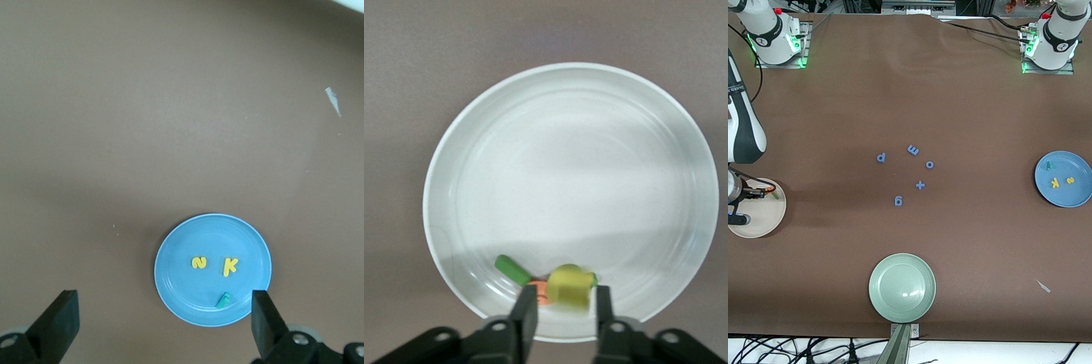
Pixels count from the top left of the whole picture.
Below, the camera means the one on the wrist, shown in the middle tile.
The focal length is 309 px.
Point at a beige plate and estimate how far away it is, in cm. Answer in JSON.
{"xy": [570, 120], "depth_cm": 20.9}
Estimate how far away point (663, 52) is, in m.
0.210
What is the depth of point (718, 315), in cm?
27.6
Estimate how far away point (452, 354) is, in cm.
10.5
